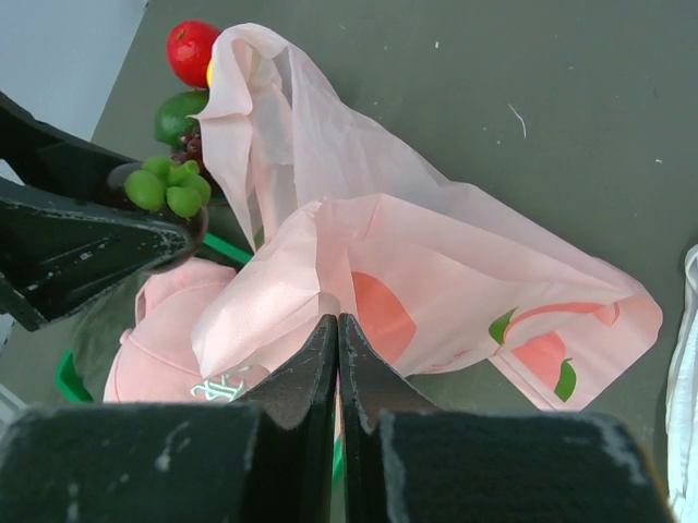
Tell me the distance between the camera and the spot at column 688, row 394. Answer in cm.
28.9

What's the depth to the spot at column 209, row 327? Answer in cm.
17.5

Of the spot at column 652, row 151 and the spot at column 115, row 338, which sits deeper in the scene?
spot at column 115, row 338

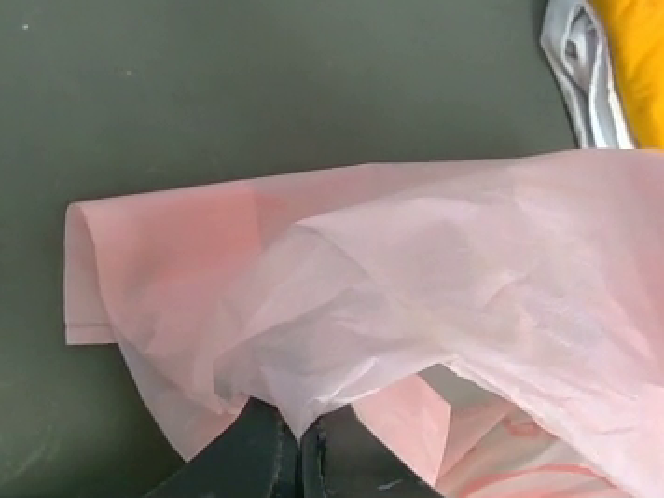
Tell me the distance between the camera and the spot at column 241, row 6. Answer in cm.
35.7

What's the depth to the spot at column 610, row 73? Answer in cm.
46.6

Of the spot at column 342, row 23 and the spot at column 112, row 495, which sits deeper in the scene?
spot at column 342, row 23

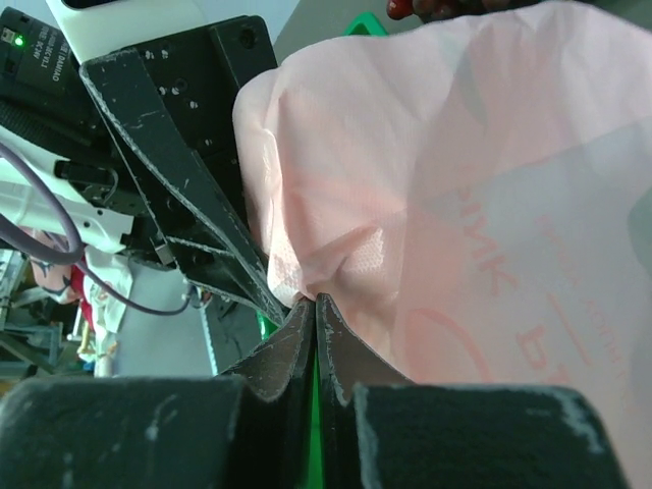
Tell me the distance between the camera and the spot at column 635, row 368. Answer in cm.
20.9

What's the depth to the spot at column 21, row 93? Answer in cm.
19.9

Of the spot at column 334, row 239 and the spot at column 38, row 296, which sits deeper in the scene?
spot at column 38, row 296

